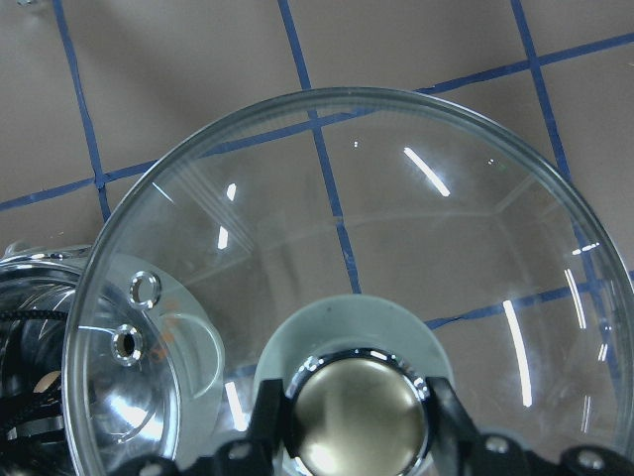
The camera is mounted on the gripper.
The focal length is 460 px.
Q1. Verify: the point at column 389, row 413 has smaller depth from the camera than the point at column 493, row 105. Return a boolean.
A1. True

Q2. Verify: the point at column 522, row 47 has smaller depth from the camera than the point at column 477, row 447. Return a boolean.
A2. False

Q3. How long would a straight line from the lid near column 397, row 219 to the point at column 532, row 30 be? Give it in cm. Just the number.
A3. 24.1

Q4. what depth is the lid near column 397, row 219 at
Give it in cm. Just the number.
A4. 47.2

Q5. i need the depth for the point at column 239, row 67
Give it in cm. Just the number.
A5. 49.3

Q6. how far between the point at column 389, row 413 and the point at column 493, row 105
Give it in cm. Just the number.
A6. 42.0

